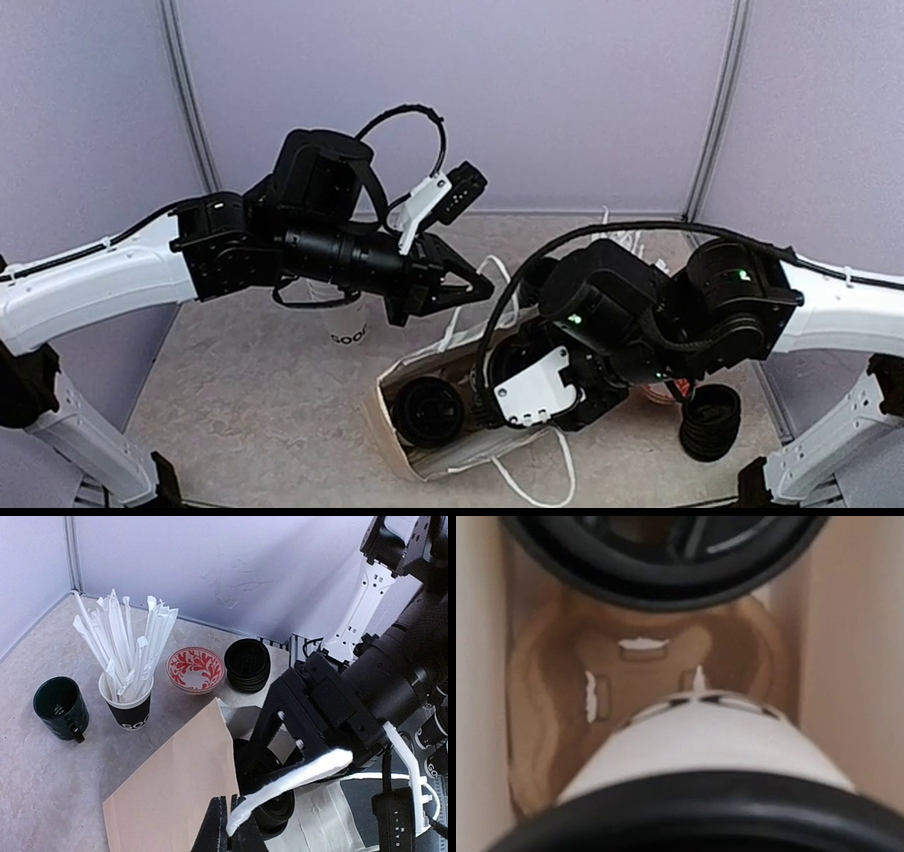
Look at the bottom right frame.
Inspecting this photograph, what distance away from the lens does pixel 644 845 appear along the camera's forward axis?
85mm

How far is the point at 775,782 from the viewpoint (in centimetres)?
8.8

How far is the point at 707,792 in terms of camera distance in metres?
0.086

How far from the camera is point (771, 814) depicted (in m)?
0.084

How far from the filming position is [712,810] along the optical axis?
84 millimetres
